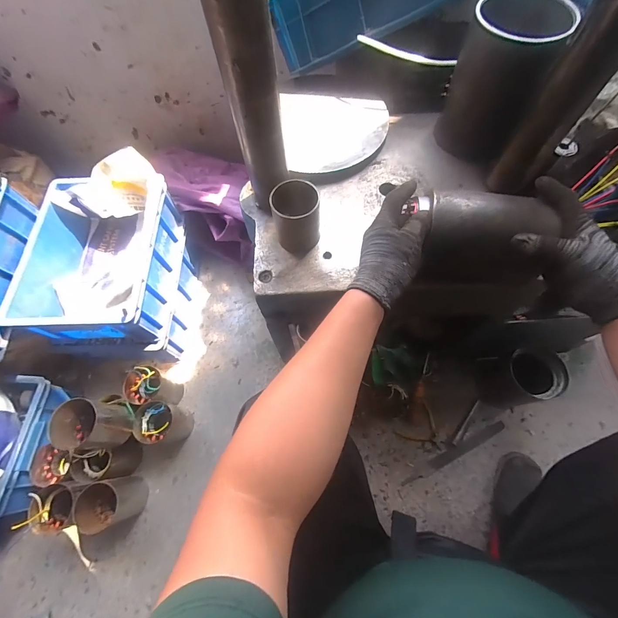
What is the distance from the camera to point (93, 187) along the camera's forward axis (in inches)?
29.97

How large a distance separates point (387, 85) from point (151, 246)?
2.067 ft

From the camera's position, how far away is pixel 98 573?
0.704 metres

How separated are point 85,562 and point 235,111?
3.159ft

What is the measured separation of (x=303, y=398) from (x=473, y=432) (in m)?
0.677

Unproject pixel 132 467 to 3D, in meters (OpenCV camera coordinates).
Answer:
(-0.419, 0.376, 0.754)

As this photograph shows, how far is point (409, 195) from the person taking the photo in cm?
42.4

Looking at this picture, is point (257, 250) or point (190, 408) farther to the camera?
point (190, 408)

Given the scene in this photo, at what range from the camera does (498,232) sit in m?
0.384

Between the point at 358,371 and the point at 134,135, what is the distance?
3.652ft

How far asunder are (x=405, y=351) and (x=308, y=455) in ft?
1.831

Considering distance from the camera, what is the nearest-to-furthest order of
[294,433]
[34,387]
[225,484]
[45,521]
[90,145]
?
[225,484]
[294,433]
[45,521]
[34,387]
[90,145]

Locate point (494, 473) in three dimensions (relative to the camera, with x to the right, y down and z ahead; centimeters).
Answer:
(44.6, 39.5, 76.6)

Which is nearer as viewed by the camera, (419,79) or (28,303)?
(419,79)

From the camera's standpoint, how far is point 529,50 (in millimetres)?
417

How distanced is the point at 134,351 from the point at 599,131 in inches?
44.67

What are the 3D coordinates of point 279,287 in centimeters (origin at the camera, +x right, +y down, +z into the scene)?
(-4.6, -3.2, 48.6)

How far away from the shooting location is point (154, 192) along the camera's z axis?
0.770 metres

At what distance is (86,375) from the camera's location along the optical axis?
2.910 feet

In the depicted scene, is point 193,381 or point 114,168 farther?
point 193,381

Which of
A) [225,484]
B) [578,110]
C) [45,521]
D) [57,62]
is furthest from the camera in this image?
[57,62]

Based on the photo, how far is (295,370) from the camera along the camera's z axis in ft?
1.087

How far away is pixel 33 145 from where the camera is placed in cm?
99.5
